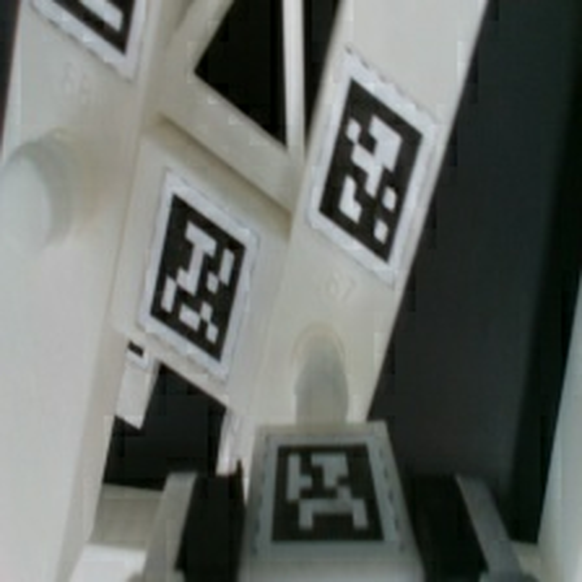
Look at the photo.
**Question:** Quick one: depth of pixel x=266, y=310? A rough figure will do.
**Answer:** About 4 in.

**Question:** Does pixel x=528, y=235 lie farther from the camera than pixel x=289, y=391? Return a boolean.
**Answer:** True

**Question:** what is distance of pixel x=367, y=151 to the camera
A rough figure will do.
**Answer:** About 4 in.

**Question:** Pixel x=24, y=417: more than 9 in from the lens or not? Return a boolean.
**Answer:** False

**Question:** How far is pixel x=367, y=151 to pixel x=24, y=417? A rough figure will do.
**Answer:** About 4 in.

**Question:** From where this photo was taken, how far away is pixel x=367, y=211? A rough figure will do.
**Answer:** About 4 in.

